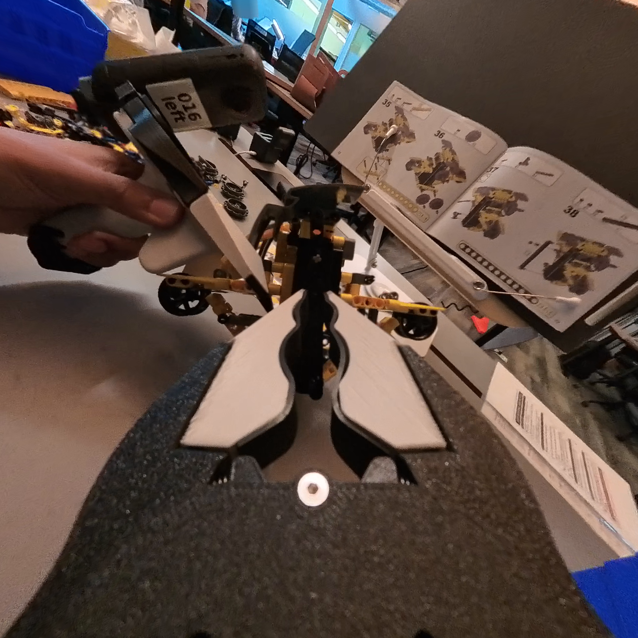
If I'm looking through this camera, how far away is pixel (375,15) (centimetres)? 474.6 cm
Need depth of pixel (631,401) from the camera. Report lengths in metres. 3.059 m
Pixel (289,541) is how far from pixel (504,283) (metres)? 0.342 m
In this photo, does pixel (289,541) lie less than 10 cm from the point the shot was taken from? yes
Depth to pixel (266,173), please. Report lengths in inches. 24.8 in
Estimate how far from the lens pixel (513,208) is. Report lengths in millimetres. 294 mm
